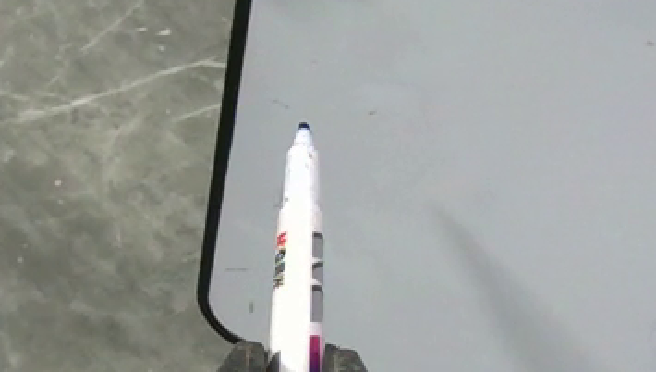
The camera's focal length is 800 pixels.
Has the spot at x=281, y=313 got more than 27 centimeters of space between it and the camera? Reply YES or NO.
NO
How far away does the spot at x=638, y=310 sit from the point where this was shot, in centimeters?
25.5 centimeters.
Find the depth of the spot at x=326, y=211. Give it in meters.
Depth: 0.282 meters.
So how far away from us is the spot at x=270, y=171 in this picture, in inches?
11.1 inches, roughly.
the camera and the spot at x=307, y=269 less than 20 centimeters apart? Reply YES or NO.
YES
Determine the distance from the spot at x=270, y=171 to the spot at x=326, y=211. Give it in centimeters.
~2.4 centimeters
